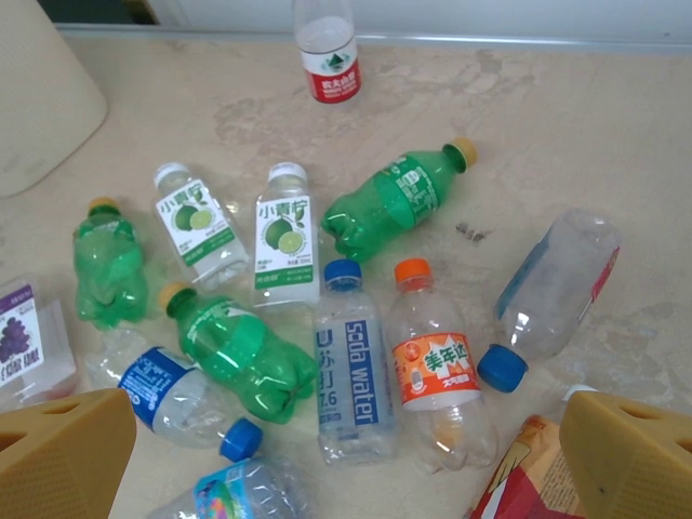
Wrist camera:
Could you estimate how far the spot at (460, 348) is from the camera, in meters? 0.303
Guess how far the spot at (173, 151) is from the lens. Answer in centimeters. 53.0
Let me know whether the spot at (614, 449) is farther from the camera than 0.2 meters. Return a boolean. False
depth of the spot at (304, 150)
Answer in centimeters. 49.3
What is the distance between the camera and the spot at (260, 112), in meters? 0.537
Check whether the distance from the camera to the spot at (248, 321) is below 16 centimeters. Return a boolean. False
